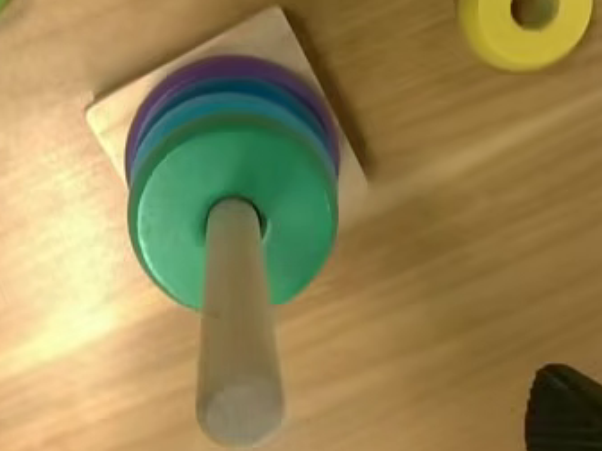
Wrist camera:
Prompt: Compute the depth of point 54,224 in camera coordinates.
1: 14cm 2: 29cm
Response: 2: 29cm

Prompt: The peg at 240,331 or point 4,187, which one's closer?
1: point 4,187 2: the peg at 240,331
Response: 2: the peg at 240,331

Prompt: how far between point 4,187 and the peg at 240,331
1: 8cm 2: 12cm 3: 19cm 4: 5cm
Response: 3: 19cm

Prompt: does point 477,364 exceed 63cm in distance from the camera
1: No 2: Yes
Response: 1: No

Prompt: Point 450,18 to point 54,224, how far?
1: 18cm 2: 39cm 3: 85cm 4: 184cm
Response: 1: 18cm

